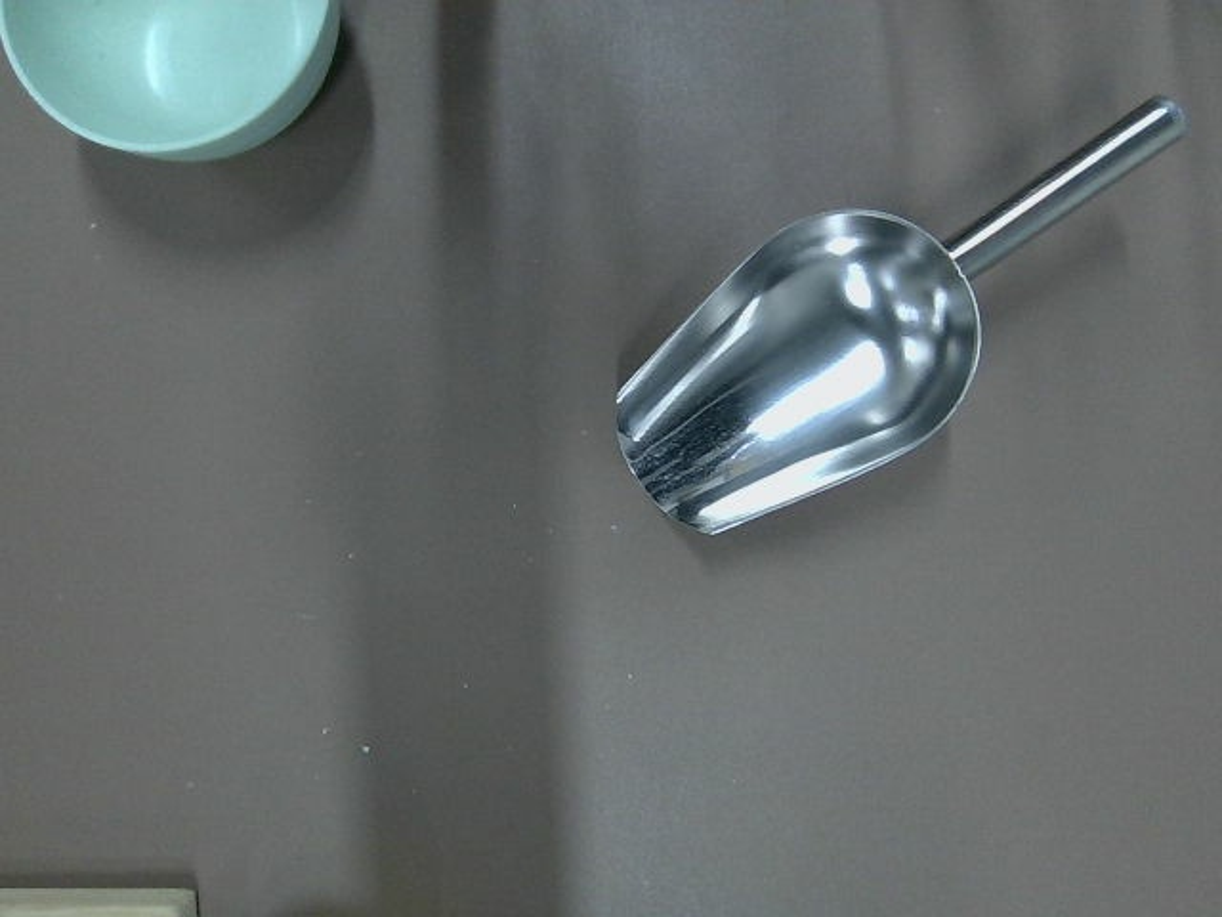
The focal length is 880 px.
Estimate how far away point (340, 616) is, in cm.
38.4
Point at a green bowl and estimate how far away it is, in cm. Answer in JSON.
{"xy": [149, 77], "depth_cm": 38.6}
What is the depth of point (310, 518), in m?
0.386
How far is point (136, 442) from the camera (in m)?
0.392
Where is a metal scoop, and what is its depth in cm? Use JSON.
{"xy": [825, 362], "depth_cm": 35.2}
